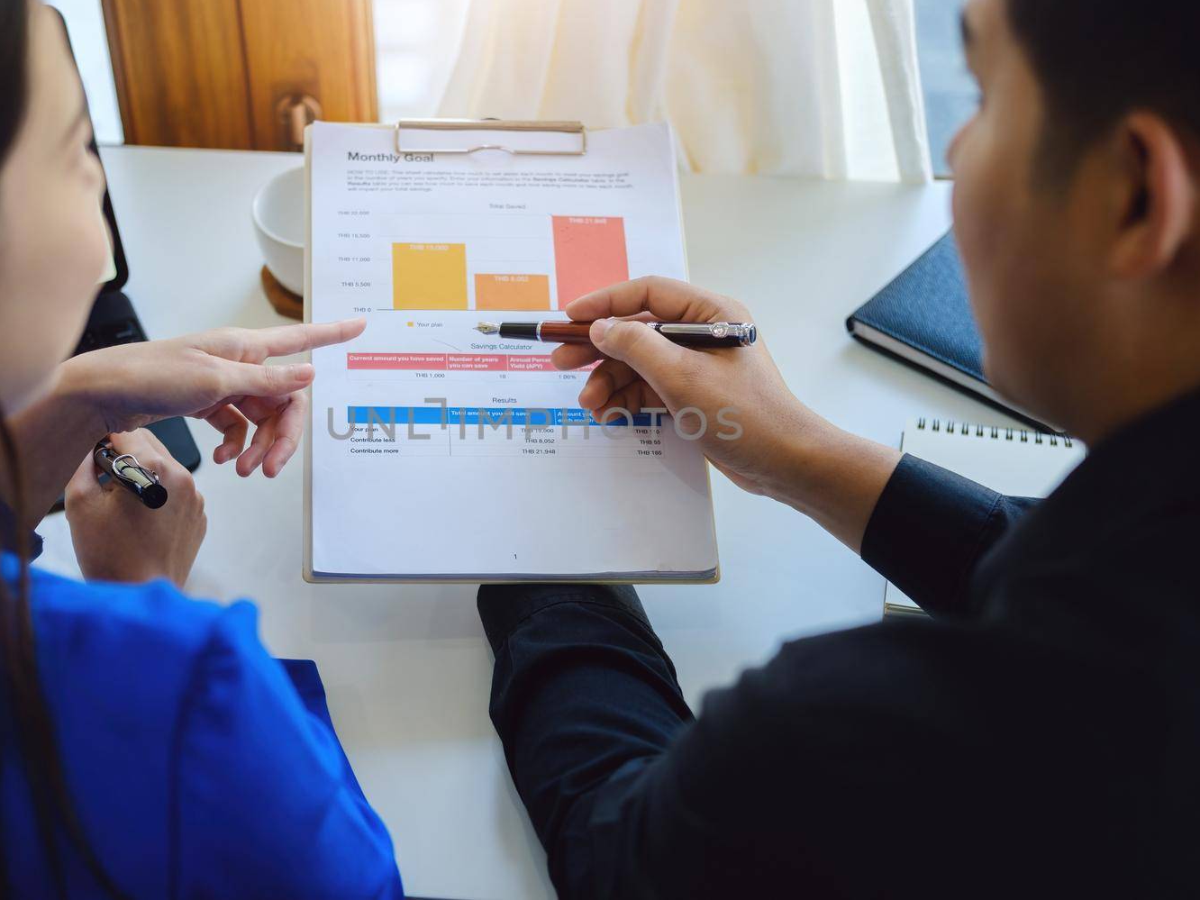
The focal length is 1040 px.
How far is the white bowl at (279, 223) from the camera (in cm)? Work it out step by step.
Edges: (297, 165), (297, 297)
Real span ≈ 12.3 cm
Span in the image = 297 − 165 = 132 px
Distance = focal length × real span / span in the image = 1040 × 12.3 / 132 = 96.9 cm
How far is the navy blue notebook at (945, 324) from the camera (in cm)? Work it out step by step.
Edges: (950, 230), (1054, 432)
Real span ≈ 20.7 cm
Span in the image = √((1054 − 950)² + (432 − 230)²) = 227 px
Distance = focal length × real span / span in the image = 1040 × 20.7 / 227 = 94.8 cm
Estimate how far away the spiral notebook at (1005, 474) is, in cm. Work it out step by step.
Edges: (902, 451), (1084, 451)
Real span ≈ 15.2 cm
Span in the image = 1084 − 902 = 182 px
Distance = focal length × real span / span in the image = 1040 × 15.2 / 182 = 86.9 cm
